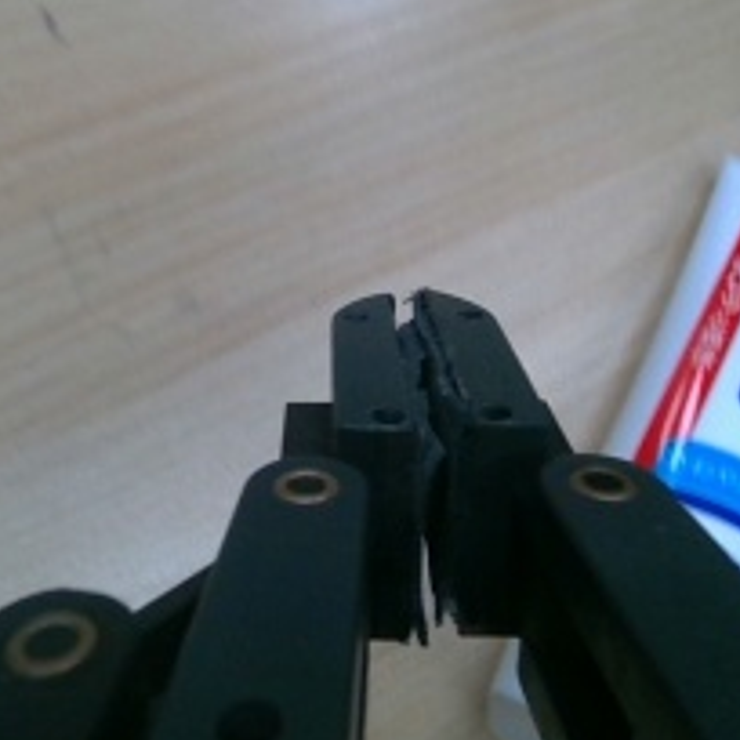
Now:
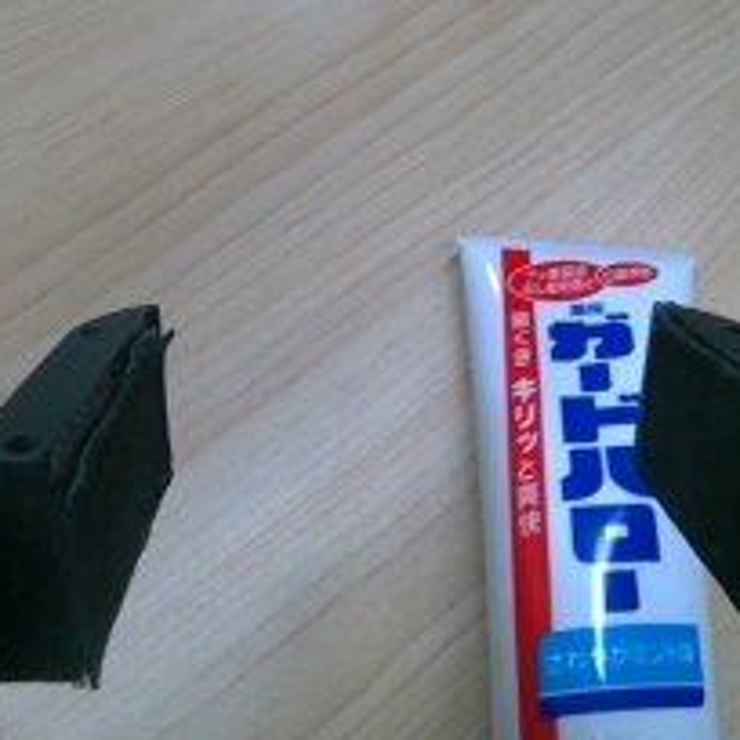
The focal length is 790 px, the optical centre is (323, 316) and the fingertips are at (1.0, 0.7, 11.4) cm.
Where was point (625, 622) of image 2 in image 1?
out of view
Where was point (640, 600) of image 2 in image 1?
out of view
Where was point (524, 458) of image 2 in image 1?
[720, 313]
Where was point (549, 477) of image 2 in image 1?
[739, 337]
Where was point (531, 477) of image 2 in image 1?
[721, 330]
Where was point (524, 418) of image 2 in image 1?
[734, 289]
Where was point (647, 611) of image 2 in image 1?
out of view
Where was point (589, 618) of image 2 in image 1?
[731, 444]
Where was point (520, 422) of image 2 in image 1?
[729, 289]
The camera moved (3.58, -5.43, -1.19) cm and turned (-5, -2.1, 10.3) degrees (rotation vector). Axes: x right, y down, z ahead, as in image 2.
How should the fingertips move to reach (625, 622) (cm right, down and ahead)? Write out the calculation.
In image 1: out of view, so can't triangulate
Depth ≈ 14.7 cm
Right of the camera = (x - centre x) · depth / focal length = (625 - 323) · 14.7 / 790 = 5.6 cm
Down from the camera = (y - centre y) · depth / focal length = (622 - 316) · 14.7 / 790 = 5.7 cm
From the fingertips = (right, down, depth) - fingertips = (5.6, 5.7, 14.7) - (1.0, 0.7, 11.4) = (4.6, 5.0, 3.3) cm
Is that point where the fingertips would close? no
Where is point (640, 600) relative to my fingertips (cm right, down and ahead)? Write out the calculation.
In image 1: out of view, so can't triangulate
Depth ≈ 14.9 cm
Right of the camera = (x - centre x) · depth / focal length = (640 - 323) · 14.9 / 790 = 6.0 cm
Down from the camera = (y - centre y) · depth / focal length = (600 - 316) · 14.9 / 790 = 5.4 cm
From the fingertips = (right, down, depth) - fingertips = (6.0, 5.4, 14.9) - (1.0, 0.7, 11.4) = (5.0, 4.7, 3.5) cm
Is that point where the fingertips would close? no
